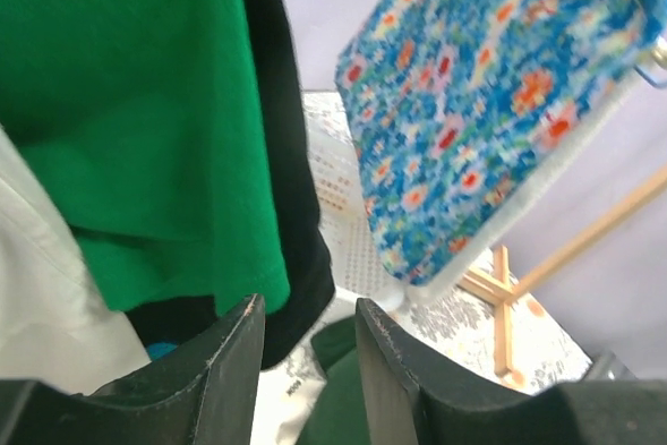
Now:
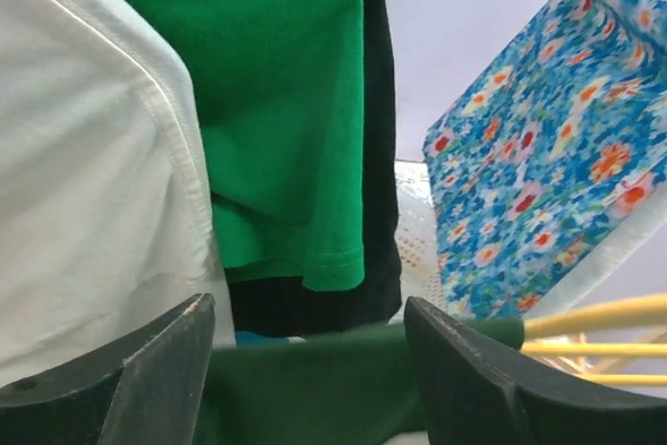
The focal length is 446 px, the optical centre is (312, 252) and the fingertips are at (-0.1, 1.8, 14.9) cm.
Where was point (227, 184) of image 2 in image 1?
[90, 214]
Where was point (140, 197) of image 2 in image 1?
out of view
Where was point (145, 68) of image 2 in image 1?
out of view
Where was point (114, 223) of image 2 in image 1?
out of view
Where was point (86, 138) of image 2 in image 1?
out of view
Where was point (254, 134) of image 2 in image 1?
[111, 146]
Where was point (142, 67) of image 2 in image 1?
out of view
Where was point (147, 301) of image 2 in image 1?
[29, 353]
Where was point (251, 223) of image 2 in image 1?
[139, 249]
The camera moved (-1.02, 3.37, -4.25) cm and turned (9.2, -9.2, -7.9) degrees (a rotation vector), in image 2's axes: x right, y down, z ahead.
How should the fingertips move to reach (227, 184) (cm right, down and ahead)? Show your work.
In image 1: (90, 214)
Lens distortion: small
With the camera's turn undone = (90, 214) rotated by (-9.2, 9.2, 7.9) degrees = (176, 262)
Disparity in y = 262 − 184 = 78 px
Pixels from centre = 262 − 252 = 10 px
Depth = (focal length × move down − pixels from centre × move ahead) / disparity = (446 × 3.37 − 10 × (-4.25)) / 78 = (1503.02 − (-42.5)) / 78 = 1545.52 / 78 = 19.8 cm
Right of the camera = (x − centre x) × depth / focal length = (227 − 312) × 19.8 / 446 = -3.8 cm
Down from the camera = (y − centre y) × depth / focal length = (184 − 252) × 19.8 / 446 = -3.0 cm
From the fingertips = (right, down, depth) − fingertips = (-3.8, -3.0, 19.8) − (-0.1, 1.8, 14.9) = (-3.7, -4.8, 4.9) cm
Is that point where the fingertips would close? no
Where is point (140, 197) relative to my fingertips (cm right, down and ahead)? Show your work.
In image 1: out of view, so can't triangulate
Depth by eye ≈ 18.3 cm
Right of the camera = (x − centre x) × depth / focal length = (140 − 312) × 18.3 / 446 = -7.1 cm
Down from the camera = (y − centre y) × depth / focal length = (197 − 252) × 18.3 / 446 = -2.3 cm
From the fingertips = (right, down, depth) − fingertips = (-7.1, -2.3, 18.3) − (-0.1, 1.8, 14.9) = (-7.0, -4.1, 3.4) cm
Is that point where the fingertips would close? no
